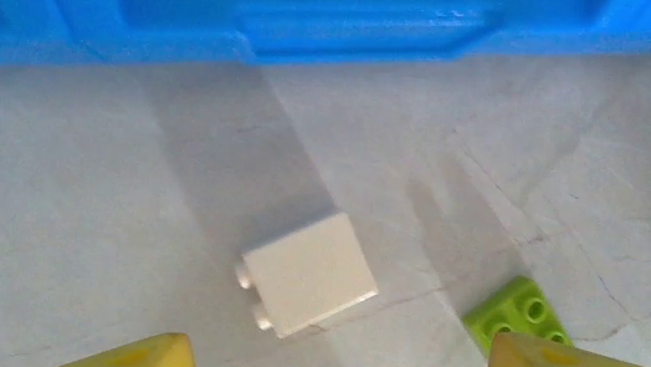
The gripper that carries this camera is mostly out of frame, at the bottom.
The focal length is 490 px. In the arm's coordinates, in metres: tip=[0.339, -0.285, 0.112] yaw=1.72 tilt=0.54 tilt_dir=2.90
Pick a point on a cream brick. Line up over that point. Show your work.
Cream brick: at (309, 274)
Going straight down, the gripper lands at: (290, 288)
Gap right in the picture: about 0.007 m
Gap up in the picture: about 0.005 m
Picture right, in the arm's axes = (cos(yaw), sin(yaw)) = (cos(1.72), sin(1.72)) = (-0.149, 0.989)
Picture up, in the arm's axes = (-sin(yaw), cos(yaw)) = (-0.989, -0.149)
Move = gap right * picture right + gap up * picture up = 0.007 * (-0.149, 0.989) + 0.005 * (-0.989, -0.149) = (-0.006, 0.006) m
Target = tip + move = (0.339, -0.285) + (-0.006, 0.006) = (0.333, -0.279) m
Distance to move = sqrt((-0.006)^2 + 0.006^2) = 0.008 m
Lined up to begin with (within 0.02 m)? 0.008 < 0.02, so yes
